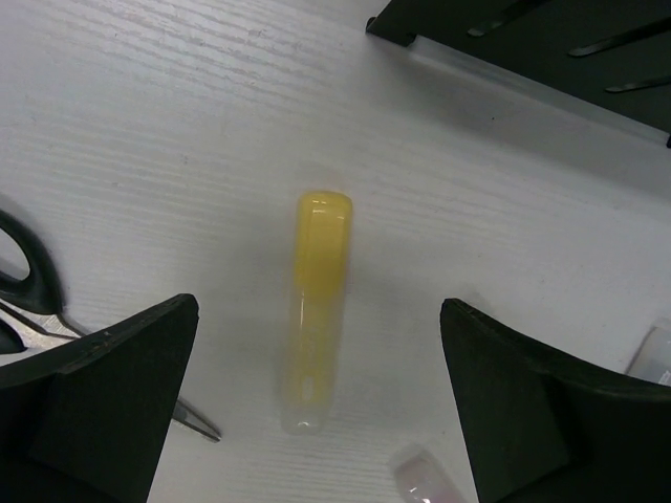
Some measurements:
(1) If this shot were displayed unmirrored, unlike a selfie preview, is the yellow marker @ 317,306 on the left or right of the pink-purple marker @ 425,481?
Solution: Left
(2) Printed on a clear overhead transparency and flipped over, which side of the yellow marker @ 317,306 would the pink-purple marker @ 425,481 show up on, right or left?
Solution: Left
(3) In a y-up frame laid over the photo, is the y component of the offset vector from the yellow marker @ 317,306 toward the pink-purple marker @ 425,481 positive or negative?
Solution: Negative
